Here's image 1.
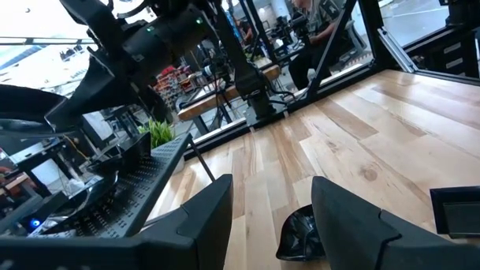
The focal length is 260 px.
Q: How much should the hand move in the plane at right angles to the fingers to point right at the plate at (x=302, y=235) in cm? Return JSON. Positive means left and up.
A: {"left_cm": -4.6, "up_cm": -14.8}
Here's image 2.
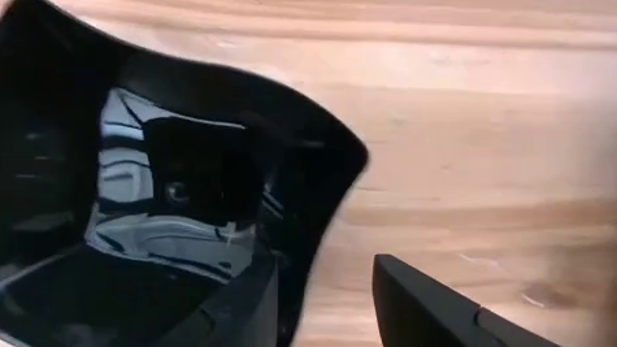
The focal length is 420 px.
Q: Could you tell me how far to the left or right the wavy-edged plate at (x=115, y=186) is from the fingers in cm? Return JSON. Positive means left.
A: {"left_cm": 6.5}
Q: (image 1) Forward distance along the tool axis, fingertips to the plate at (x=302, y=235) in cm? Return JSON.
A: {"answer_cm": 14.9}
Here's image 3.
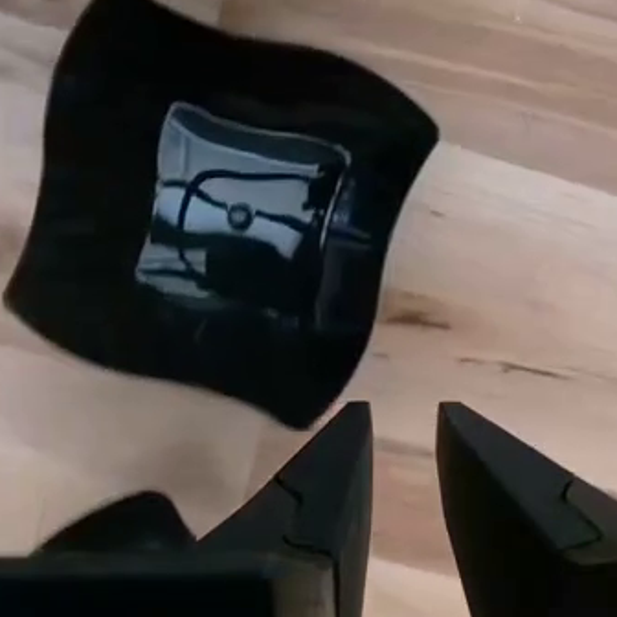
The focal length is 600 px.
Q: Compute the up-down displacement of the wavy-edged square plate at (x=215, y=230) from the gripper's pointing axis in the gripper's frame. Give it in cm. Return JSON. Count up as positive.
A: {"up_cm": 2.0}
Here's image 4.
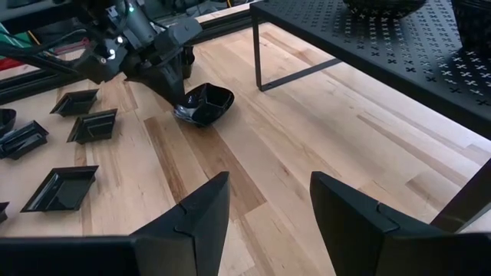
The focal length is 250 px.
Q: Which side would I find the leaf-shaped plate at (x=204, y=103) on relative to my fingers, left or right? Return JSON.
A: {"answer": "left"}
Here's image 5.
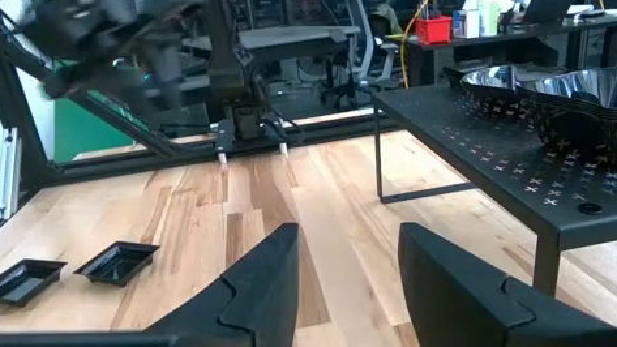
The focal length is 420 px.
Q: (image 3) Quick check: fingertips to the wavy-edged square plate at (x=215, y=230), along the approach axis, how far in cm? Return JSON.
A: {"answer_cm": 7.6}
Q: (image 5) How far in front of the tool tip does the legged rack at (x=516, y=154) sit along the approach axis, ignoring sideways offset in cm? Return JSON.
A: {"answer_cm": 16.3}
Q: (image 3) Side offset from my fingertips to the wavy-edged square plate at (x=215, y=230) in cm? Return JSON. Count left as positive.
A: {"left_cm": 5.1}
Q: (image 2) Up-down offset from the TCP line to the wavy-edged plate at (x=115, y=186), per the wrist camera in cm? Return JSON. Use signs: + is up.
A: {"up_cm": 1.4}
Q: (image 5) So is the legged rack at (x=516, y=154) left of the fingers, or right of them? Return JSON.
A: {"answer": "right"}
